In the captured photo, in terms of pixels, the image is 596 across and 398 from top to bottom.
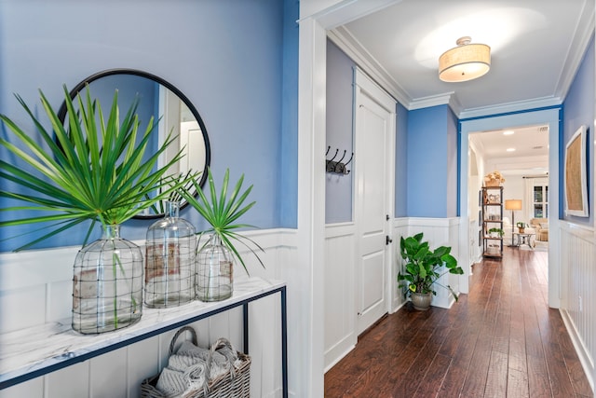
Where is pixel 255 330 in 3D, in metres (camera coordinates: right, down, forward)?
(-0.22, 0.69, 1.63)

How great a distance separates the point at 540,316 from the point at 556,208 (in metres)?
1.25

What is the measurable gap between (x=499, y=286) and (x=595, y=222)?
3438 mm

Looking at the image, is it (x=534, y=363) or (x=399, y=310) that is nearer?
(x=534, y=363)

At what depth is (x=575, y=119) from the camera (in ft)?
9.43

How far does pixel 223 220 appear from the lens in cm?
121

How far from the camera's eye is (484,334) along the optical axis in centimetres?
276

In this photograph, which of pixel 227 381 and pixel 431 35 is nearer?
pixel 227 381

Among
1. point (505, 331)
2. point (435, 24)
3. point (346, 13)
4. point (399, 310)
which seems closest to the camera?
point (346, 13)

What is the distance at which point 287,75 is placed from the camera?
182cm

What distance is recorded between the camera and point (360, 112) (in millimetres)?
2707

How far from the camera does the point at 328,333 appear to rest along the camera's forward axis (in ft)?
7.20

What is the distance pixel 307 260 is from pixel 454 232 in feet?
9.65

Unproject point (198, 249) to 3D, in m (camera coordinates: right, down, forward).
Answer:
(-0.42, 0.21, 1.32)

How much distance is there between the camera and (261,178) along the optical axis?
5.51 feet

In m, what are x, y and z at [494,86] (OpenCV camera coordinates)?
(2.09, -1.20, 3.29)

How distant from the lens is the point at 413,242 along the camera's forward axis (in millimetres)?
3414

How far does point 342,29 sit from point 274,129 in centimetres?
106

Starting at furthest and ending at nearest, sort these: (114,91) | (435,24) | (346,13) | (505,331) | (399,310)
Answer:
(399,310)
(505,331)
(435,24)
(346,13)
(114,91)

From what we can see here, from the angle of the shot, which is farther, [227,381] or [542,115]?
[542,115]

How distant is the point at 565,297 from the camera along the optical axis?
3133 mm

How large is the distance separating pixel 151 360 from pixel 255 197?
2.78ft

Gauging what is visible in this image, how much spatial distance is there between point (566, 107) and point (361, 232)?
2733mm
